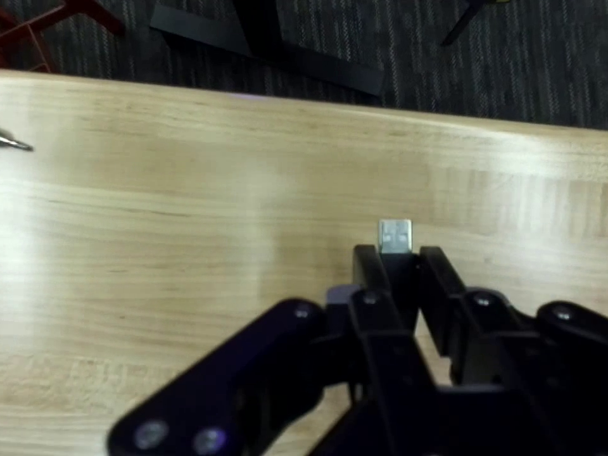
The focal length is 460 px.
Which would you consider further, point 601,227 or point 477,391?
point 601,227

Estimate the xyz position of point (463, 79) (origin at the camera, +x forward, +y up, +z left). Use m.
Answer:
(1.216, 0.393, -0.423)

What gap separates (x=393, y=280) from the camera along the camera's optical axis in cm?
16.4

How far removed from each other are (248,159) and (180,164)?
32mm

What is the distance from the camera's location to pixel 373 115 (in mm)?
214

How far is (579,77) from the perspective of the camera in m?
1.21

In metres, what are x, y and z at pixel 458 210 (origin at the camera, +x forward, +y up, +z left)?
(0.213, 0.008, -0.072)

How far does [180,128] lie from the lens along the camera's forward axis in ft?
0.71

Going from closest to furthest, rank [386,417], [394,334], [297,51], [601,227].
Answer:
[386,417] < [394,334] < [601,227] < [297,51]

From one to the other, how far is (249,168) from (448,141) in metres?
0.09

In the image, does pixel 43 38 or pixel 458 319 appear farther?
pixel 43 38

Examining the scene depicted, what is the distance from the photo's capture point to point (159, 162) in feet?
0.72

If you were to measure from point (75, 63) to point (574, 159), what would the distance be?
4.302 feet

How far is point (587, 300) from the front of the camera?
21.2 cm

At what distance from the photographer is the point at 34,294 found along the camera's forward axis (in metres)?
0.22

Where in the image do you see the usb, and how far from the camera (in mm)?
(396, 235), 168 mm

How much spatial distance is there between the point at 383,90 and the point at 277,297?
3.616 ft

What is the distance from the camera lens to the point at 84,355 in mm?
221
